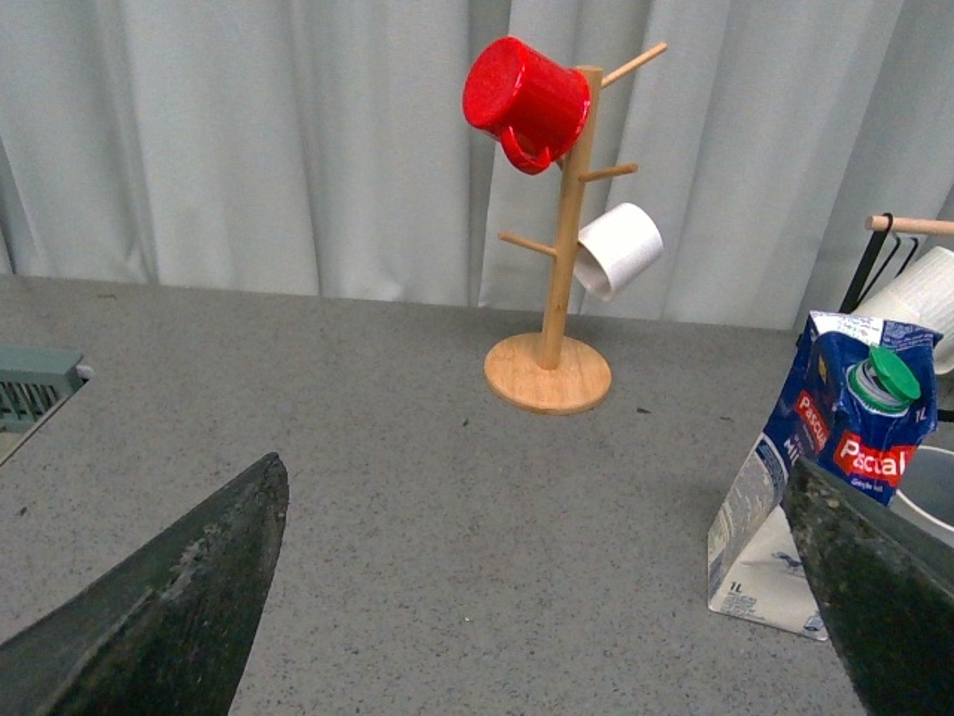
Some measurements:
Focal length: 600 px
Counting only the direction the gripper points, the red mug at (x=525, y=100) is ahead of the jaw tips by 36.8 cm.
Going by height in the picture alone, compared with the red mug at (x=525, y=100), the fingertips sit lower.
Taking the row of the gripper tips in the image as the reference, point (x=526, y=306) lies above it.
